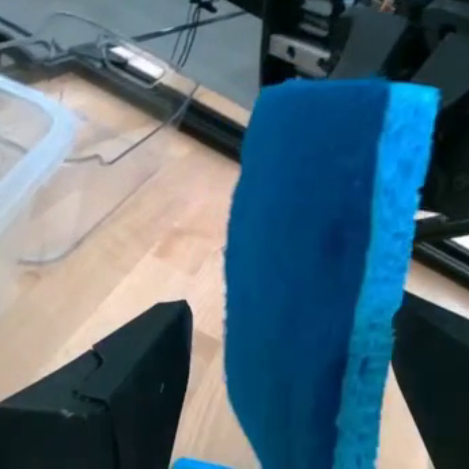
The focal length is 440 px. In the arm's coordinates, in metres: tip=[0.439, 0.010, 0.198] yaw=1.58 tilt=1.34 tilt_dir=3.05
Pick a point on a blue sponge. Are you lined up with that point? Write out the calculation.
Blue sponge: pixel (337, 143)
Going straight down, the gripper lands at: (283, 305)
Error right in the picture ≈ -0.008 m (measured in the arm's xy plane; from this camera angle, the point appears right of the landing spot)
Error up in the picture ≈ 0.004 m
Picture right, in the arm's axes = (cos(yaw), sin(yaw)) = (cos(1.58), sin(1.58)) = (-0.009, 1.000)
Picture up, in the arm's axes = (-sin(yaw), cos(yaw)) = (-1.000, -0.009)
Move = error right · picture right + error up · picture up = -0.008 · (-0.009, 1.000) + 0.004 · (-1.000, -0.009) = (-0.004, -0.008) m
Goal = tip + move = (0.439, 0.010) + (-0.004, -0.008) = (0.435, 0.002) m
Distance to move = √((-0.004)² + (-0.008)²) = 0.009 m
Lined up (within 0.02 m)? 0.009 < 0.02, so yes
